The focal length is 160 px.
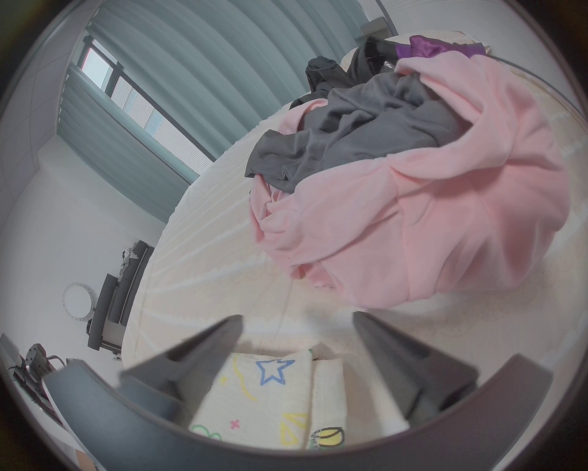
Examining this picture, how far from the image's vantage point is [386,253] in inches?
2.94

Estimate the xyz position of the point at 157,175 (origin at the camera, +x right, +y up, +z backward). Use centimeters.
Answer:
(-163.1, 72.0, -146.7)

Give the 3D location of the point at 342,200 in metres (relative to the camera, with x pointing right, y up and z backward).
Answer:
(0.027, 0.019, -0.083)

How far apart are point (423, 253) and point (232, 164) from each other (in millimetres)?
686

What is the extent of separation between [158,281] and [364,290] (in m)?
0.63

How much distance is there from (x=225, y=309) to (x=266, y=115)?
1.41 m

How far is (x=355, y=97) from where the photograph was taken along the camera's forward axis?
103 mm

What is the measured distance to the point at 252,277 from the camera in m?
0.18

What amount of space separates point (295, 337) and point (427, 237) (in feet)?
0.38

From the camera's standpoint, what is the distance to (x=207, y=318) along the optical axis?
0.612 ft

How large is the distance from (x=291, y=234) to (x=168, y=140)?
6.513 feet

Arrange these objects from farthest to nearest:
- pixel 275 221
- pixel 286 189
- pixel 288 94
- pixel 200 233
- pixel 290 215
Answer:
pixel 288 94 → pixel 200 233 → pixel 286 189 → pixel 275 221 → pixel 290 215

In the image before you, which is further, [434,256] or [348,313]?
[348,313]

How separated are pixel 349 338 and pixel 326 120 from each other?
18.3 cm

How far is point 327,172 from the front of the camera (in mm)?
92

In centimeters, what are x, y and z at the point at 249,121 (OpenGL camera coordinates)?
(-36.3, 95.0, -112.5)

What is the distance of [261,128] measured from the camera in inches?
28.49

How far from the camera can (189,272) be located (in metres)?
0.30

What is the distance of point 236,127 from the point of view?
1162 mm

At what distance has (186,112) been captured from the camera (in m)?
1.00

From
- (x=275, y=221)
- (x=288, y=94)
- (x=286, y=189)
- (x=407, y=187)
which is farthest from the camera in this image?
(x=288, y=94)

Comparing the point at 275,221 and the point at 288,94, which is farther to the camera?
the point at 288,94

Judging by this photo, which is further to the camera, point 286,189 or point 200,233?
point 200,233
